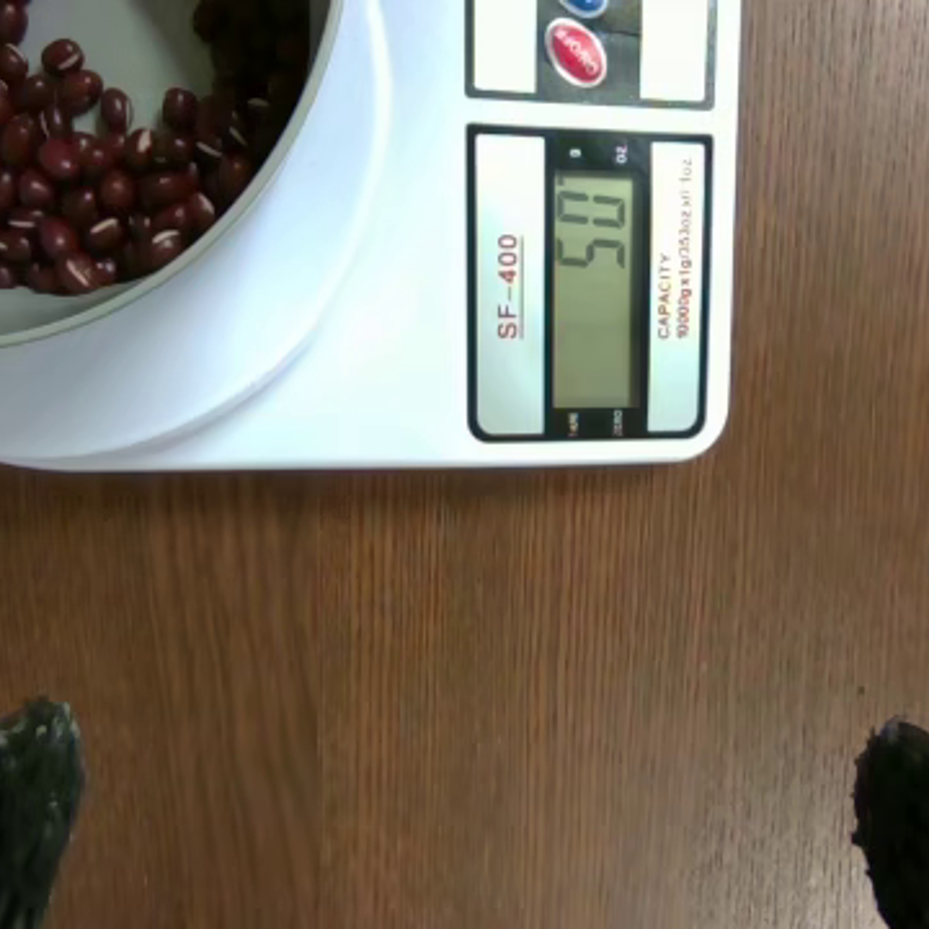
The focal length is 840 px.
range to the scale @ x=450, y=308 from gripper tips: 112 millimeters
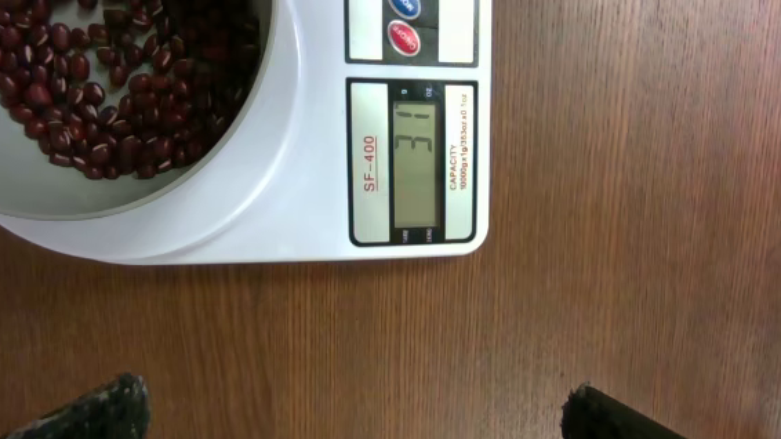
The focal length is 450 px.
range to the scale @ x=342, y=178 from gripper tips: 110 millimeters
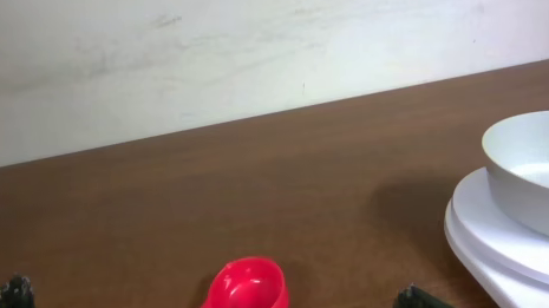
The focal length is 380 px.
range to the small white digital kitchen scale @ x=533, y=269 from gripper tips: 247 millimeters
